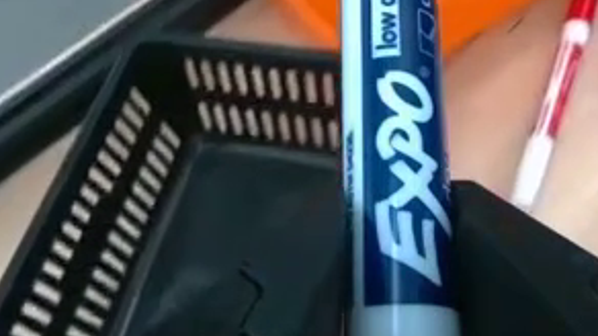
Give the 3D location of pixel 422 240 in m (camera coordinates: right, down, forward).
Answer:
(0.017, 0.010, 0.092)

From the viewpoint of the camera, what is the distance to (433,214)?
0.308ft

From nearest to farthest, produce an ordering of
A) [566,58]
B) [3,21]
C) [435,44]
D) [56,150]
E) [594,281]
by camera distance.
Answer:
[594,281]
[435,44]
[566,58]
[56,150]
[3,21]

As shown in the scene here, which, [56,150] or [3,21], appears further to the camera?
[3,21]

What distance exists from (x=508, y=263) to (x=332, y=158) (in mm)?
188

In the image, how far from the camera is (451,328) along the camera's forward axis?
0.089m

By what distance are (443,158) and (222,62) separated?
0.513 feet

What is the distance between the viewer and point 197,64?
247 mm

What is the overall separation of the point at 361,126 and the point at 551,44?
0.211 meters

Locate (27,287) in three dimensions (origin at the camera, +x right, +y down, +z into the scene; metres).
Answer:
(-0.083, 0.036, 0.214)

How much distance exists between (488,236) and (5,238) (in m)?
0.245

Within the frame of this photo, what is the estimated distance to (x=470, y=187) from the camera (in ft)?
0.339

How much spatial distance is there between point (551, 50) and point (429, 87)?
201 mm

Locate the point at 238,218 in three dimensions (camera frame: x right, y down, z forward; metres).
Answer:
(-0.023, 0.019, 0.263)

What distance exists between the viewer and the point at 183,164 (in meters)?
0.276

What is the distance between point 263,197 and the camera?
265 mm

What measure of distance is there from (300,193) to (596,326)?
203mm

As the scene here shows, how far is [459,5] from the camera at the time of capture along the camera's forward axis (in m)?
0.250

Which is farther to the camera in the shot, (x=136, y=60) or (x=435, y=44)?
(x=136, y=60)

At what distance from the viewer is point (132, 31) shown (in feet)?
0.999

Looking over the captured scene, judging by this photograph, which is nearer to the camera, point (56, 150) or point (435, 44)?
point (435, 44)

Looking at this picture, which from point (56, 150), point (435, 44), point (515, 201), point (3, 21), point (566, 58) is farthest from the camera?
point (3, 21)

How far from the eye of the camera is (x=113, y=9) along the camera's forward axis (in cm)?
160.5
